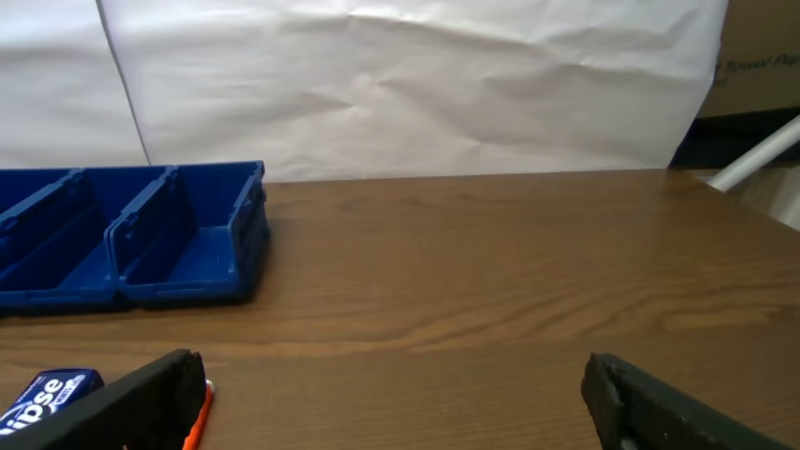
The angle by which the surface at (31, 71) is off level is 89 degrees.
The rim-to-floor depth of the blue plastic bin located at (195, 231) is 3.2 in.
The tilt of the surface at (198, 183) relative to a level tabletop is 88 degrees.
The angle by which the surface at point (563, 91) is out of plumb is 3 degrees.
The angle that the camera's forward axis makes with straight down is 61 degrees.
